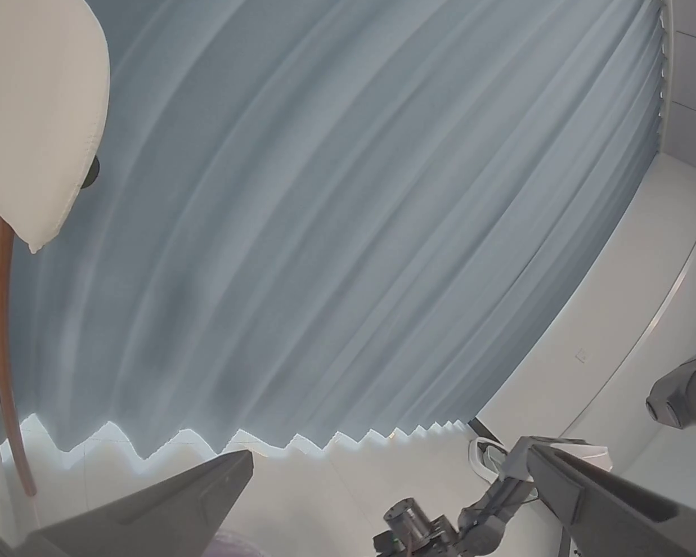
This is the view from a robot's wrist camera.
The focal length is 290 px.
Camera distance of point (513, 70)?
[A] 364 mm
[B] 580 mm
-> B
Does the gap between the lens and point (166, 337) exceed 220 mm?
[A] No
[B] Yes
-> B
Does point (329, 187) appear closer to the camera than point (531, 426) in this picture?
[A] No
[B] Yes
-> B
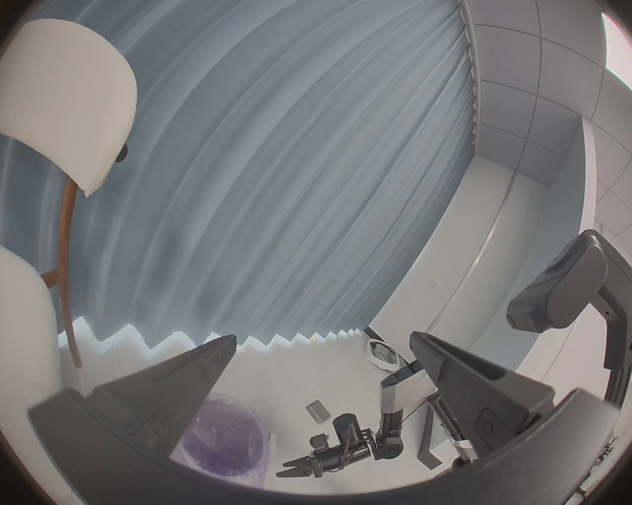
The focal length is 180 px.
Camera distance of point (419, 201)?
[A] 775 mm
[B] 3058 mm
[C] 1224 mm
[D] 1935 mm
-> C
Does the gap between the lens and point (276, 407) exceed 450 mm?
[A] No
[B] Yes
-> B
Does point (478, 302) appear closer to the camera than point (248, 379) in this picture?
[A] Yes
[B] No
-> B
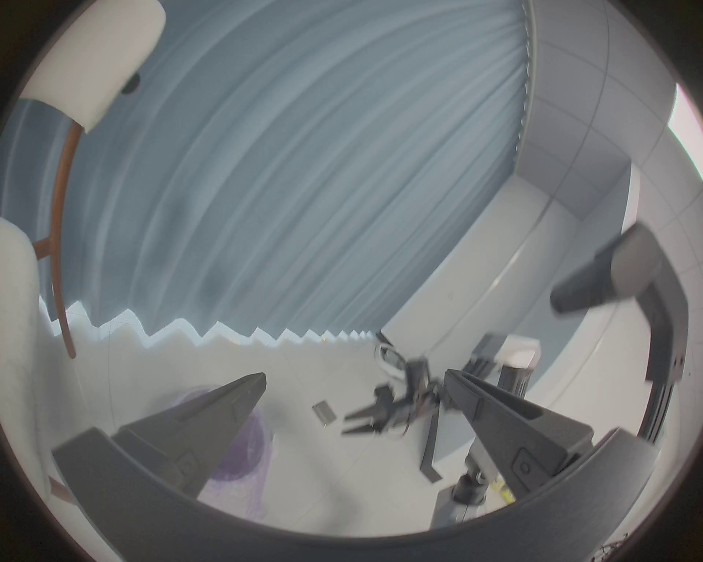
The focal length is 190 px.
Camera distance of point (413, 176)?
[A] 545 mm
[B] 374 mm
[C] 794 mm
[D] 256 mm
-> C
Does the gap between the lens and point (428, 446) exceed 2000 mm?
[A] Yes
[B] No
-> B
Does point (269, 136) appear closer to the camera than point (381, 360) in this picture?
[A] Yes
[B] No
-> A
